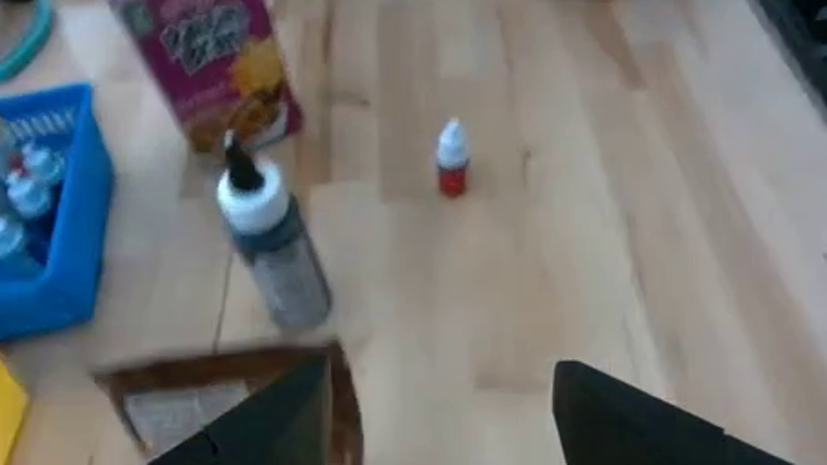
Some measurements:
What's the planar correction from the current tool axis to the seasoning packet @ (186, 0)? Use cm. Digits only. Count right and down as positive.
-11.5, -8.7
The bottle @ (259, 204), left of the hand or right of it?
left
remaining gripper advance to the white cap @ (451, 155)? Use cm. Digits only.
23.3
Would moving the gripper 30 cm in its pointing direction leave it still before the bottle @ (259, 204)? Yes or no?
no
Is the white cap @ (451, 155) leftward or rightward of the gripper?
right
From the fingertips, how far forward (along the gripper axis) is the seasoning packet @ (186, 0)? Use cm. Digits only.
23.3
